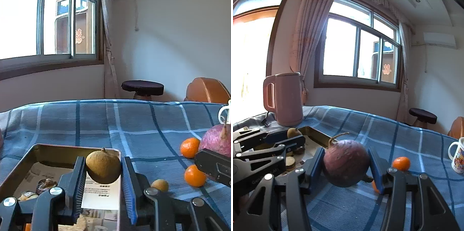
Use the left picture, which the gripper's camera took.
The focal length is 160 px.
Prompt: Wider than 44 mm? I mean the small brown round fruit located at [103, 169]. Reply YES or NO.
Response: NO

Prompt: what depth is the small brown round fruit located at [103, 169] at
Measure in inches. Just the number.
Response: 4

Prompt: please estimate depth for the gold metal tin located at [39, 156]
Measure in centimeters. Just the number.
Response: 26

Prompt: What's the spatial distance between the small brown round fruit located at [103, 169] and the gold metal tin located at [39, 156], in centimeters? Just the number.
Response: 20

